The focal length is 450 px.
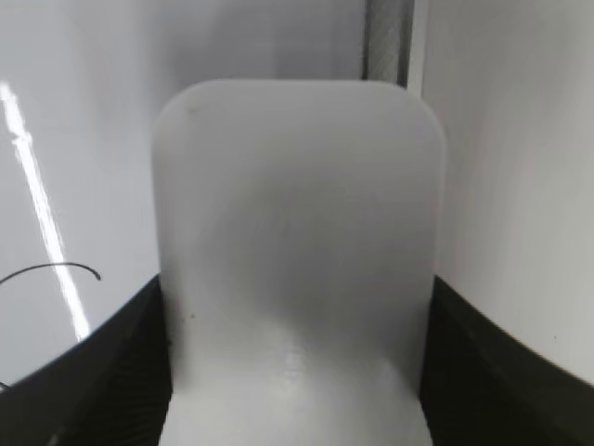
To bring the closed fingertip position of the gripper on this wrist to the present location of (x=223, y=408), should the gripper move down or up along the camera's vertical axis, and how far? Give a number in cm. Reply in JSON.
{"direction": "down", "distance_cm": 2.2}

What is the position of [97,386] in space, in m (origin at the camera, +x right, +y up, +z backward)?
(-0.031, -0.027, -0.070)

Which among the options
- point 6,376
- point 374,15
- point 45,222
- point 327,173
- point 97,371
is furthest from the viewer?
point 6,376

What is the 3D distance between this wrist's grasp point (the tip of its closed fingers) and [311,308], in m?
0.020

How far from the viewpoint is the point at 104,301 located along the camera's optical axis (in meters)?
0.182

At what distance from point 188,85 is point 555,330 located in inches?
6.72

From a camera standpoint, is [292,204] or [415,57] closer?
[292,204]

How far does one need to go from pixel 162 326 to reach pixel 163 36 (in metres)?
0.089

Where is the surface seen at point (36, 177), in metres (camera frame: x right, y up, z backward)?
(-0.092, 0.010, -0.161)

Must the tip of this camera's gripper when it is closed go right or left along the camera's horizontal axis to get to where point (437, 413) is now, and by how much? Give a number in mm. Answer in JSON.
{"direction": "right", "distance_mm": 31}

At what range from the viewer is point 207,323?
0.338 ft

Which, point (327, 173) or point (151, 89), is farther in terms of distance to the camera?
point (151, 89)

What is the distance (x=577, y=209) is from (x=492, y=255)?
33mm

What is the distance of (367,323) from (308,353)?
15 mm

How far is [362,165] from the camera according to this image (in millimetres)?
95

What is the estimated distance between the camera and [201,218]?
0.098 m

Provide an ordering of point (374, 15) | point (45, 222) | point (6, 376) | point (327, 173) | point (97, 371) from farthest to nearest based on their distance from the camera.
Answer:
point (6, 376) → point (45, 222) → point (374, 15) → point (327, 173) → point (97, 371)

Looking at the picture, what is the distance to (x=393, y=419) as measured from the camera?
4.35 inches

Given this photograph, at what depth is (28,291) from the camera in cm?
18.2

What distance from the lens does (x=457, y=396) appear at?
0.296 feet

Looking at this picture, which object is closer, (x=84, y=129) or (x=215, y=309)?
(x=215, y=309)

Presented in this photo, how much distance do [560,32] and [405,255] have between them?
0.317 feet

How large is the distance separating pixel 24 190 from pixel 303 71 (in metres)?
0.108

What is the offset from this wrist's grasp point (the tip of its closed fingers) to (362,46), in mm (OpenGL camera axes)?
(21, 74, -19)

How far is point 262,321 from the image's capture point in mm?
102

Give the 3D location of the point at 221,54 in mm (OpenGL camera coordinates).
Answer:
(-24, 47, -141)

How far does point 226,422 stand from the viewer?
0.109 metres
